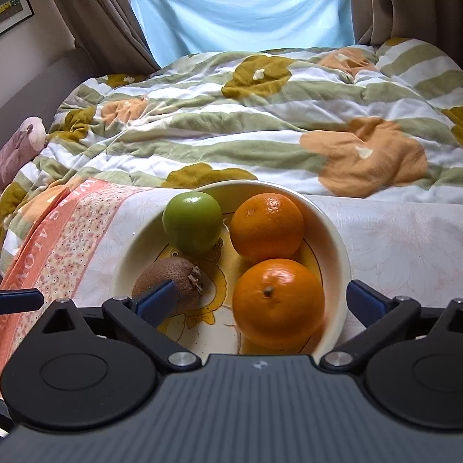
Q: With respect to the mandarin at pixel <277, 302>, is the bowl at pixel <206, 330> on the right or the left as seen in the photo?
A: left
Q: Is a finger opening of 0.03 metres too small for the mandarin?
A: yes
